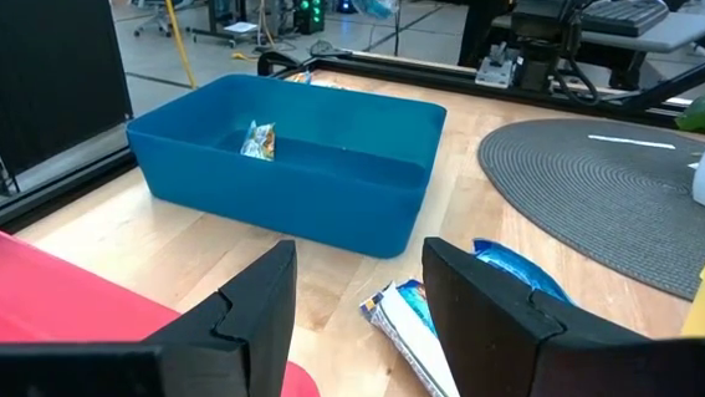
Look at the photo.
Tell me the distance from the camera to the blue-and-white bar near [409, 319]. Report lengths in centimetres. No need to be exact. Say it as you would aloud.
twenty-three centimetres

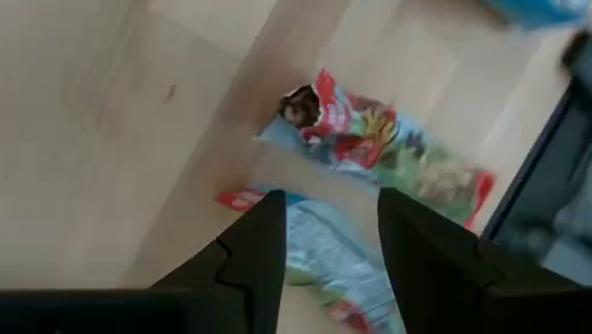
Tell me the distance from the camera to the silver-and-red bar near [319, 261]. Report lengths in centimetres. No need to be exact. Say it as you would aloud.
sixteen centimetres

